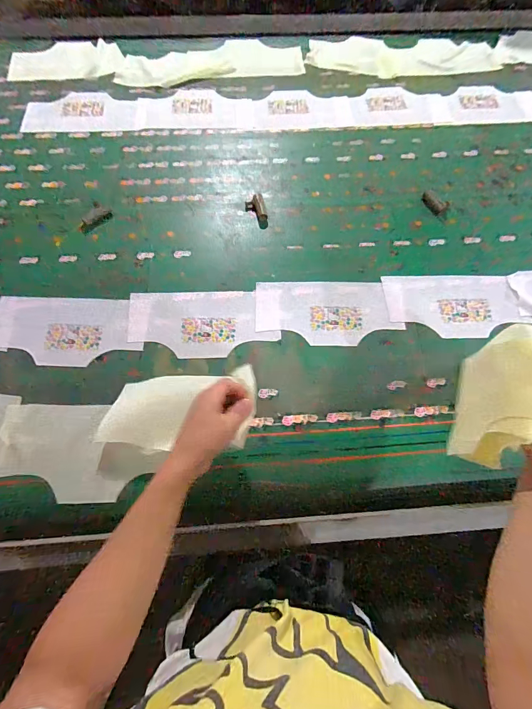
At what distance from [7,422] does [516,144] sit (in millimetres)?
1198

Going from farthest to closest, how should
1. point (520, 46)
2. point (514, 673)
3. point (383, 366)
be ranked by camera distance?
point (520, 46), point (383, 366), point (514, 673)

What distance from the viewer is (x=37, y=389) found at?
62.3 centimetres

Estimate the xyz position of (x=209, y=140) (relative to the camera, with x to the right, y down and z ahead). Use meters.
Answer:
(-0.132, -0.503, 0.832)

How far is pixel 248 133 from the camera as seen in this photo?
0.845 metres

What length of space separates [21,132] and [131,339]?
600 mm

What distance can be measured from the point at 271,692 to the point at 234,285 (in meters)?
0.591

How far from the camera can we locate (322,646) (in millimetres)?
363

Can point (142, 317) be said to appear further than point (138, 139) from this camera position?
No

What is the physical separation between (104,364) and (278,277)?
368 millimetres

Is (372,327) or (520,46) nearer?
(372,327)

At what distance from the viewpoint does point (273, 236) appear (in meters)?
0.741

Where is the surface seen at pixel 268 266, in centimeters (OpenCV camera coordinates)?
(0.4, -18.0, 72.1)

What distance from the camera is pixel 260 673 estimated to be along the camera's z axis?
0.957 ft

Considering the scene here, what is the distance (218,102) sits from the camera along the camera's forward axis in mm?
859

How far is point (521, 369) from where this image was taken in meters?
0.426

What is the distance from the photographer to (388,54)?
3.061 feet

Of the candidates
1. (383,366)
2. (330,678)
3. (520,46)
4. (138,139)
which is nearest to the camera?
(330,678)

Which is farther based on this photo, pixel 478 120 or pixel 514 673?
pixel 478 120

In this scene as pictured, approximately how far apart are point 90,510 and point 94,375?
226 mm

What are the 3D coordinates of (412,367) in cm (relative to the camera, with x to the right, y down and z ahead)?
(27.0, 2.4, 65.5)

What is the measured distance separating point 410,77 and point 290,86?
31.3 centimetres

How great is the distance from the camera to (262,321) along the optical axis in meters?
0.672
